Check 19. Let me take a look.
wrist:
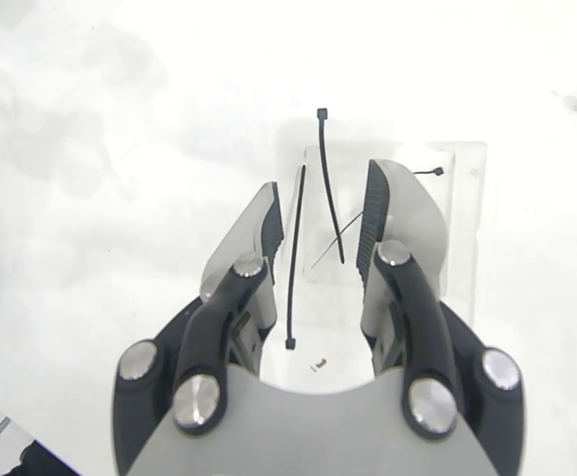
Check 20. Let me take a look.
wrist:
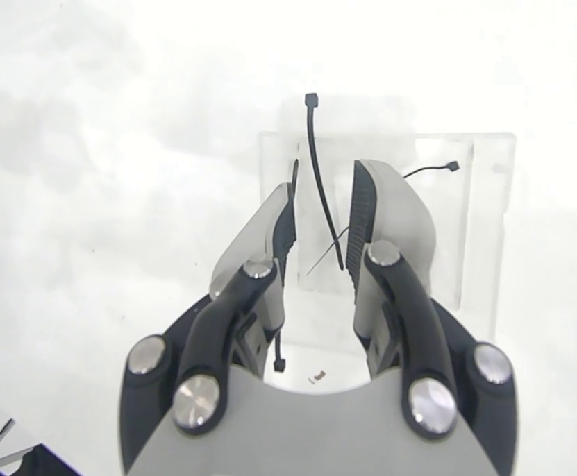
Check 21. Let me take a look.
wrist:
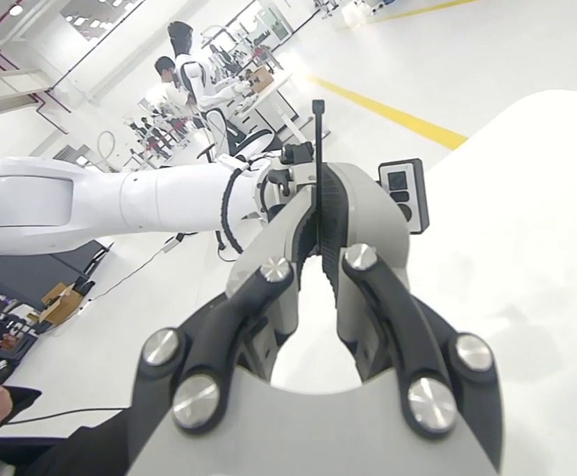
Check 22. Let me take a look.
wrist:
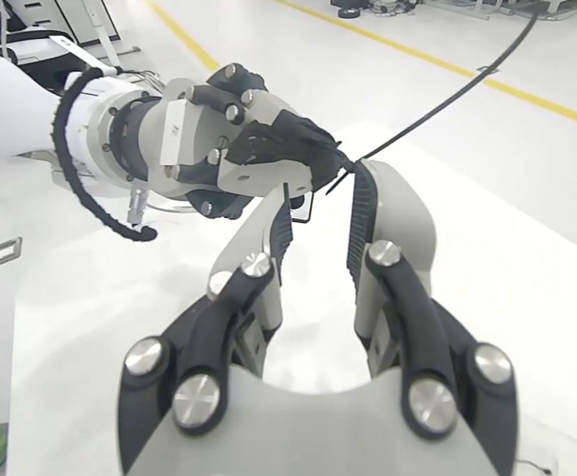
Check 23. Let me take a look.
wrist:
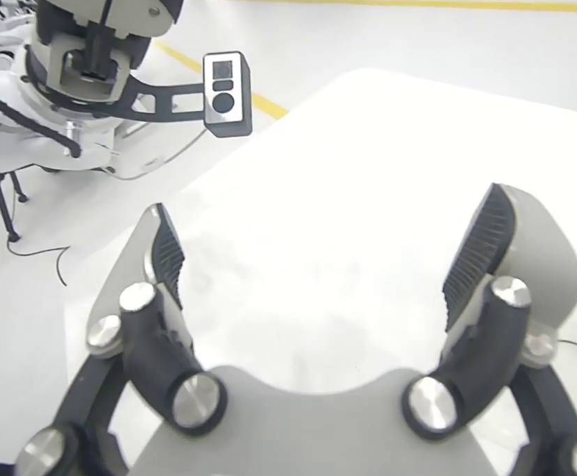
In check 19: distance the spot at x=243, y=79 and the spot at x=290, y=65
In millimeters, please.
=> about 32 millimeters
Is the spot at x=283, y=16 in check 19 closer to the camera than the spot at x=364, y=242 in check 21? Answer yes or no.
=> no
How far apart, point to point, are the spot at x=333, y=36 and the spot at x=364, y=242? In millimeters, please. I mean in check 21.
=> about 6092 millimeters
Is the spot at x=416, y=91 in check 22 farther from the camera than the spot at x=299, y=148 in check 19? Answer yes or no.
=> yes
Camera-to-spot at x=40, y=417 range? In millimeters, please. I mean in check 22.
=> about 334 millimeters
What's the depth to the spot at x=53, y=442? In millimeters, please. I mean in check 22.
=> about 321 millimeters
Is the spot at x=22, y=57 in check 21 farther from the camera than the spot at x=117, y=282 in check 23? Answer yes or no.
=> yes
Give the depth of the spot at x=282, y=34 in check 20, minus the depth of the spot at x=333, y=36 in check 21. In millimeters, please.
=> -4794 millimeters
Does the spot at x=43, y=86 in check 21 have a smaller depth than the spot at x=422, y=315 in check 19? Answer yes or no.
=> no
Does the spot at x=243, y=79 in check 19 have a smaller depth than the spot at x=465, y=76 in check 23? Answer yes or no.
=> yes
